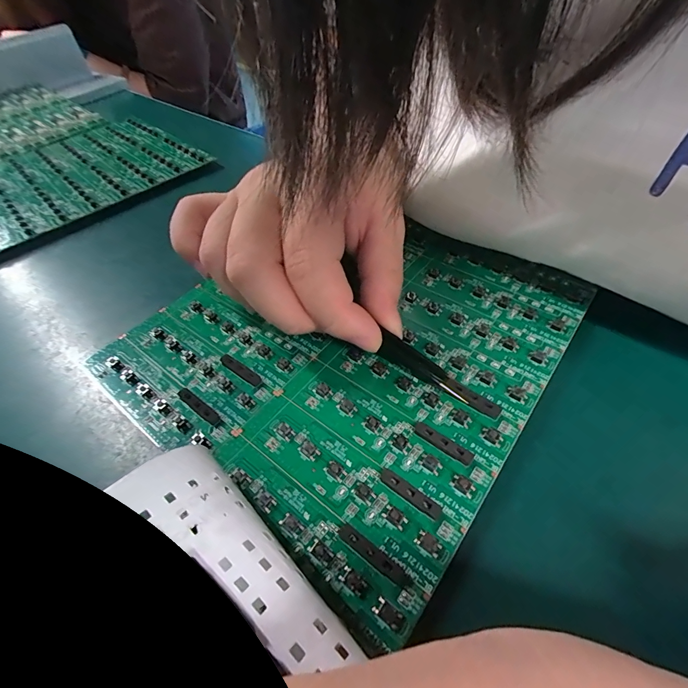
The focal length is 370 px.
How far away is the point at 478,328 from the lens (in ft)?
0.558

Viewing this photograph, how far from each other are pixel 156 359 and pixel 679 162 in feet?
0.682

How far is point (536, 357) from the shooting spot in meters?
0.158

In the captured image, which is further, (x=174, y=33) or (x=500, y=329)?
(x=174, y=33)

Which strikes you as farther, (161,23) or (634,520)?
(161,23)

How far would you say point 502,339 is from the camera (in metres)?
0.165

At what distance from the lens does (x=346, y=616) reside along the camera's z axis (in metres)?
0.106

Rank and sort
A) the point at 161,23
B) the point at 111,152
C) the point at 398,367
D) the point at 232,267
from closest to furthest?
the point at 232,267
the point at 398,367
the point at 111,152
the point at 161,23

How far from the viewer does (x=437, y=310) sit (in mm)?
178

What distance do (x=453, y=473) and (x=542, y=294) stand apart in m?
0.104

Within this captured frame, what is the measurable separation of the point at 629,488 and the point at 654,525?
0.046 feet

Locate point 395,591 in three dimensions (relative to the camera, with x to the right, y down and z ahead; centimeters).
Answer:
(1.5, 7.2, 10.9)

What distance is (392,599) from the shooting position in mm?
108

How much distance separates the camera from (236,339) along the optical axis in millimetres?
174

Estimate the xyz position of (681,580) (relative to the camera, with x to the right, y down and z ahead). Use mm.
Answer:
(100, 70, 111)

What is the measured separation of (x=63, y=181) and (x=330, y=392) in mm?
302

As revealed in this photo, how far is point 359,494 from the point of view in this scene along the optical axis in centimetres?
12.6

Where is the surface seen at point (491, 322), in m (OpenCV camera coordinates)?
(0.068, -0.010, 0.172)

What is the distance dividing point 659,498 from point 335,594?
11.9 cm

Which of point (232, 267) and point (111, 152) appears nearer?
point (232, 267)

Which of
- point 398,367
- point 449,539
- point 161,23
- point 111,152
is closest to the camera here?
point 449,539

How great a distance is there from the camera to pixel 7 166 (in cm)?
34.0

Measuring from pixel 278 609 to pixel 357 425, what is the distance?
70mm
